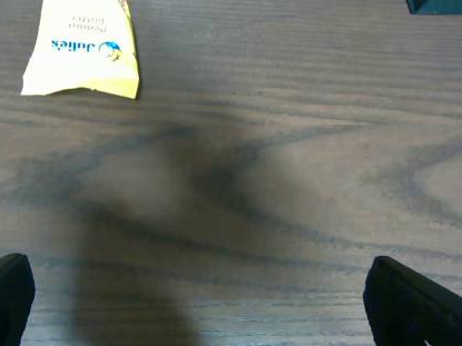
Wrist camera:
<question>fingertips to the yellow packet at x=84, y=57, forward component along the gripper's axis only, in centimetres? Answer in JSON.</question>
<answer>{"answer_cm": 13.7}</answer>
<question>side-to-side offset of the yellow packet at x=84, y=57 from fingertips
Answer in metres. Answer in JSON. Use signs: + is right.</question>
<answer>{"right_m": -0.064}</answer>
